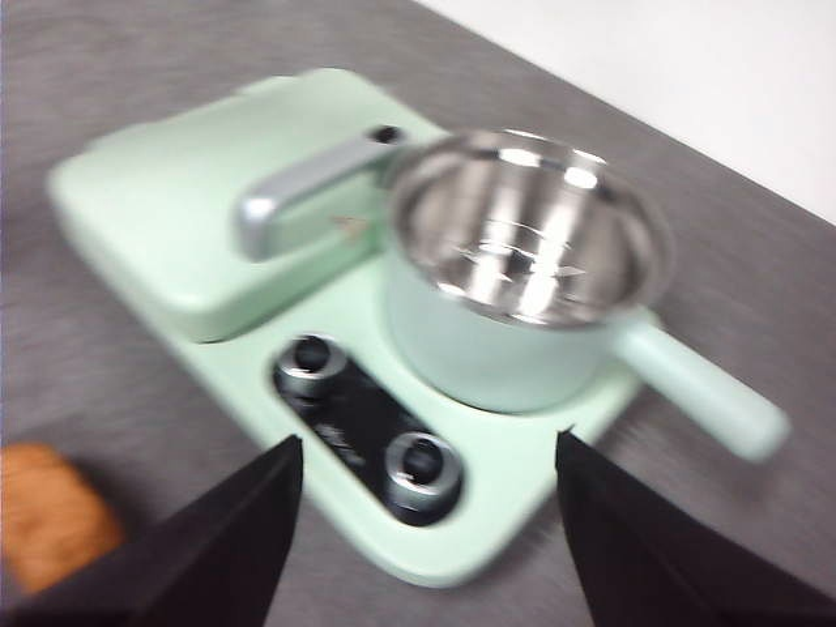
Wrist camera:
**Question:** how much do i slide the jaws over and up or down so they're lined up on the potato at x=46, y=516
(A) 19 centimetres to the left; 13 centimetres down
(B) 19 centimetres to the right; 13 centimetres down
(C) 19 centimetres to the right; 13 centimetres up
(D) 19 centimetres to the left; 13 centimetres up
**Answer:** (A)

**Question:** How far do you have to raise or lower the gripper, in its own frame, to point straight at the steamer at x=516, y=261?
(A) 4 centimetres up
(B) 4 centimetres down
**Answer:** (B)

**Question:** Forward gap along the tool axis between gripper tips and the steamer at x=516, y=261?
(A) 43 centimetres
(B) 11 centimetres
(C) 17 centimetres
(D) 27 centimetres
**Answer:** (D)

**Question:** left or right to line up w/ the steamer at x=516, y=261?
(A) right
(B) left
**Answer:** (A)

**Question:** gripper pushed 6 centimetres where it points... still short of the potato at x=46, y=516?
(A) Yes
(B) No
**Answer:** (A)

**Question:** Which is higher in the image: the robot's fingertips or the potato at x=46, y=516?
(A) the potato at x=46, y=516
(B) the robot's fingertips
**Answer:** (B)

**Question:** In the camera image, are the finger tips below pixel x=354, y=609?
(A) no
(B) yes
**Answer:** (A)

